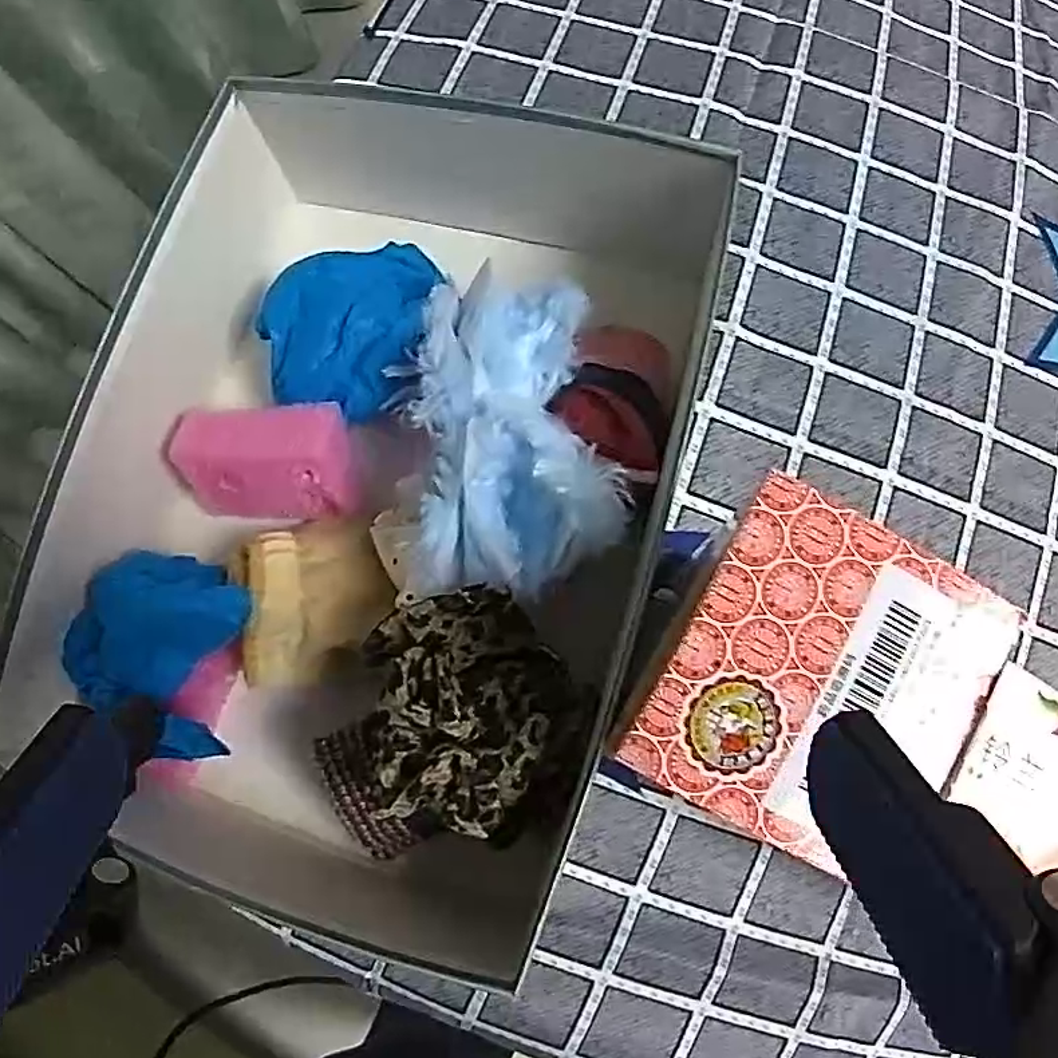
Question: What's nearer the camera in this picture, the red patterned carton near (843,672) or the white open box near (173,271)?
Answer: The red patterned carton.

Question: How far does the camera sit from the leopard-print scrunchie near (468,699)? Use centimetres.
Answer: 24.7 cm.

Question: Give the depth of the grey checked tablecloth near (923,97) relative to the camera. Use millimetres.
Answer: 345 mm.

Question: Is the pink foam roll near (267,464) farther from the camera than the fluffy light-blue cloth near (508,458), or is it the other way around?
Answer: The pink foam roll.

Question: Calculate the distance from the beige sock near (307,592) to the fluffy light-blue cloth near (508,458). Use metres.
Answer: 0.095 m.

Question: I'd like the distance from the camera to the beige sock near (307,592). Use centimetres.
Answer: 29.4 cm.

